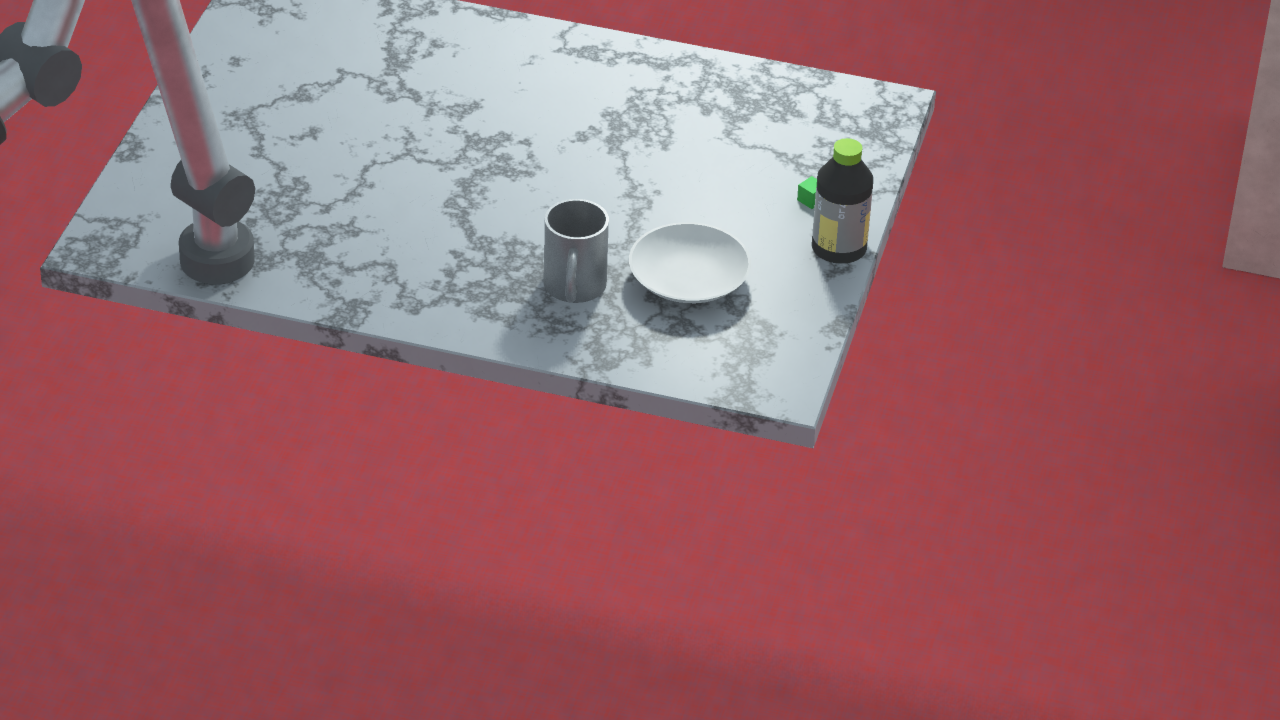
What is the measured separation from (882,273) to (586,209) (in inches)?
58.55

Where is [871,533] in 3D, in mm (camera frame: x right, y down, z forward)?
(310, 232, 4737)

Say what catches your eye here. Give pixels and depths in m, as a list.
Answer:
- bottle (842, 205): 3.731 m
- mug (575, 250): 3.667 m

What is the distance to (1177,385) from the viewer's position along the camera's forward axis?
196.15 inches

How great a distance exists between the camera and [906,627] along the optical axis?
460.6 centimetres

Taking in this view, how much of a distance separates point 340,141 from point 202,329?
1145mm

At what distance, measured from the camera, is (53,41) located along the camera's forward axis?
335.3 centimetres

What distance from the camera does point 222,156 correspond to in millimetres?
3635

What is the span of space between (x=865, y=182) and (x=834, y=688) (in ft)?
3.275

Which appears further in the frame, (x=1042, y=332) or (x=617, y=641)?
(x=1042, y=332)

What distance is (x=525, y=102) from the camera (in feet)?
13.054

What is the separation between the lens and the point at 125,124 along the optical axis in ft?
17.565

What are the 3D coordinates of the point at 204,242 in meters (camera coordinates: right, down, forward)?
(-0.456, -0.123, 3.705)

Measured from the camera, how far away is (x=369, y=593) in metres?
4.621

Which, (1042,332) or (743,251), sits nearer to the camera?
(743,251)

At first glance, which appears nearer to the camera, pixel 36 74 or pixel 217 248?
pixel 36 74

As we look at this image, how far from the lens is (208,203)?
3649mm

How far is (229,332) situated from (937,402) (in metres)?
1.003
